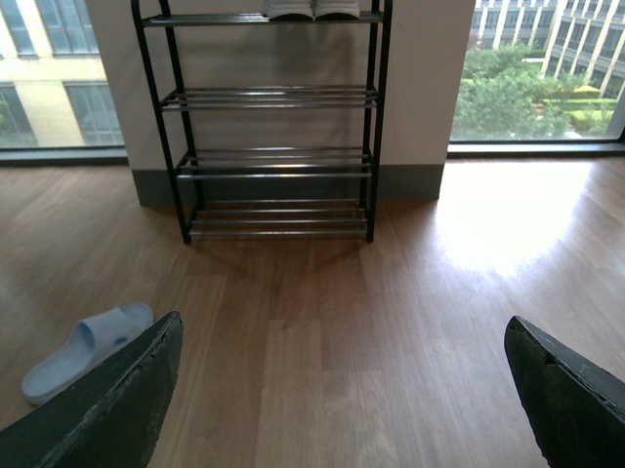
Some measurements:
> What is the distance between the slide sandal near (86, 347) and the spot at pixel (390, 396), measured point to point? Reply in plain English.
Somewhere around 55.5 centimeters.
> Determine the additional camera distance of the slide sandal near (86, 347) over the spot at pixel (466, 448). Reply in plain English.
The slide sandal near (86, 347) is farther by 14.0 centimeters.
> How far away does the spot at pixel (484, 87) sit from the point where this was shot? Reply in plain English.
146.4 centimeters.
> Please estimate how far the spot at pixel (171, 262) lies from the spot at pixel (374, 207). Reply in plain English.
52.3 centimeters or so.
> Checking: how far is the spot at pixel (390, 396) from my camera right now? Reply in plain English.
Somewhere near 64.4 centimeters.
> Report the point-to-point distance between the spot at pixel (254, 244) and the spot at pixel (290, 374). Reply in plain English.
Around 42.6 centimeters, point to point.
